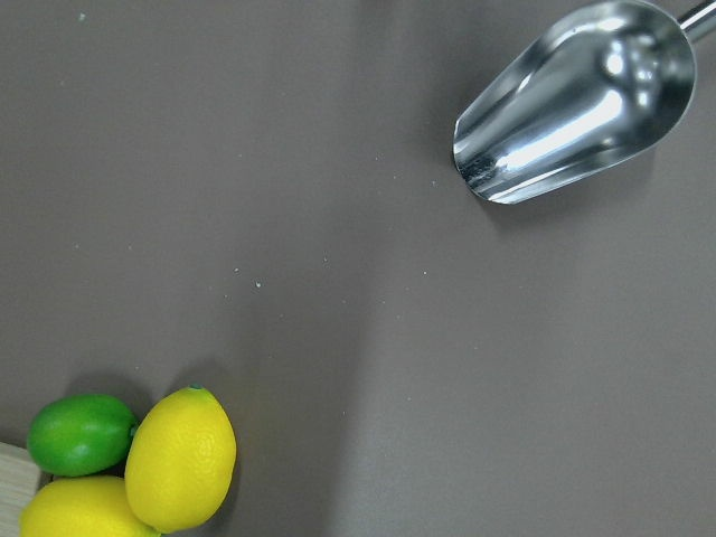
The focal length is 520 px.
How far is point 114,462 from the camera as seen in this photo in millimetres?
344

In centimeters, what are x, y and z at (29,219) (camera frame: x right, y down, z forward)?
(-24.8, -3.5, 38.9)

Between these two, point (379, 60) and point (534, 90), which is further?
point (379, 60)

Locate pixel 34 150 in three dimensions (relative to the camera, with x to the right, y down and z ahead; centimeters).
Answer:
(-24.6, -8.8, 39.1)

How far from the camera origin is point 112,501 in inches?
12.97

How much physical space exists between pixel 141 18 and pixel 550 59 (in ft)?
0.97

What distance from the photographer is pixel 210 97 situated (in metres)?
0.38

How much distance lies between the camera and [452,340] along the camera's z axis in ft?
1.16

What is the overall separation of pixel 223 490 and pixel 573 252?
10.89 inches

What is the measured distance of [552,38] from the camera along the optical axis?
330 millimetres

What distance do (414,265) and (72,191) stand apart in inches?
10.25

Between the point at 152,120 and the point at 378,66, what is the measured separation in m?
0.17

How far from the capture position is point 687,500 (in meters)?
0.34

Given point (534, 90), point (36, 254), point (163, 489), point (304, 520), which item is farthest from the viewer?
point (36, 254)

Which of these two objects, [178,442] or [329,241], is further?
[329,241]

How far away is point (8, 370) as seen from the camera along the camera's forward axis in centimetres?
38.6

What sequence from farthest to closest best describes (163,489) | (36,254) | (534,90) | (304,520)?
(36,254), (304,520), (534,90), (163,489)

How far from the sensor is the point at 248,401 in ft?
1.20

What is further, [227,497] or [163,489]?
[227,497]

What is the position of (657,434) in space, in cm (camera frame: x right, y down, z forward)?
(19.5, 11.0, 33.8)

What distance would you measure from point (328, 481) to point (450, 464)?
8.5 cm

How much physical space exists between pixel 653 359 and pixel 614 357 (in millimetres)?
25

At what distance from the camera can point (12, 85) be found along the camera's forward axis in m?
0.40
